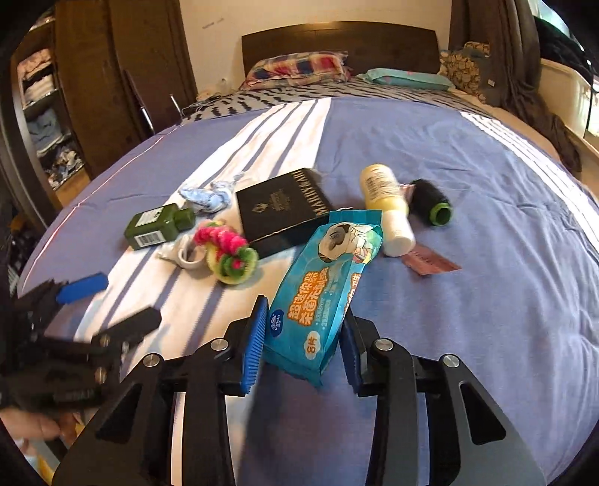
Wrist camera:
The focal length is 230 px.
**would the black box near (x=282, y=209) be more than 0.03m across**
yep

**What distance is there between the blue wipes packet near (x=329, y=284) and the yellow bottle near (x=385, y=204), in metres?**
0.086m

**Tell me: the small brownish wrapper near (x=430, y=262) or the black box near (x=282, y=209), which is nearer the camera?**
the small brownish wrapper

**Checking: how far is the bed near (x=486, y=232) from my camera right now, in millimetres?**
151mm

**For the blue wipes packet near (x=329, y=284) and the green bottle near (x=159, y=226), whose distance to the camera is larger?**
the green bottle

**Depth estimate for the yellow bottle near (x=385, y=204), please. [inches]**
6.1in

